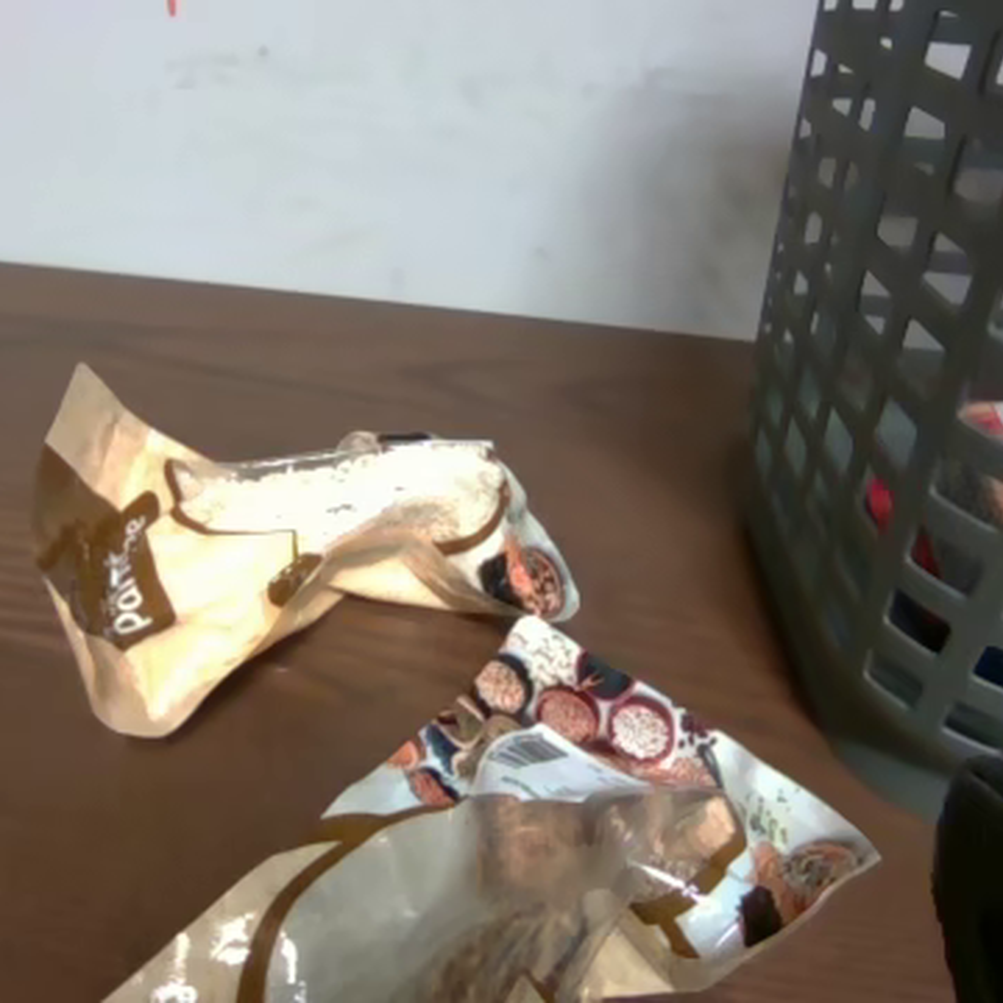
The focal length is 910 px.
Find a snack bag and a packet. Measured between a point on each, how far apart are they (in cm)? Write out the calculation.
Snack bag: pixel (199, 553), depth ≈ 33.0 cm
Packet: pixel (569, 853), depth ≈ 23.5 cm
Offset in the image plane ≈ 13.8 cm
Depth offset = 33.0 - 23.5 = 9.5 cm
Distance = sqrt(offset in the image plane^2 + depth offset^2) = sqrt(13.8^2 + 9.5^2) = 16.8 cm
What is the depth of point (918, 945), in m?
0.252
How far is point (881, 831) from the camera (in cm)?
28.4
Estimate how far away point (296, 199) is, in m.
0.585
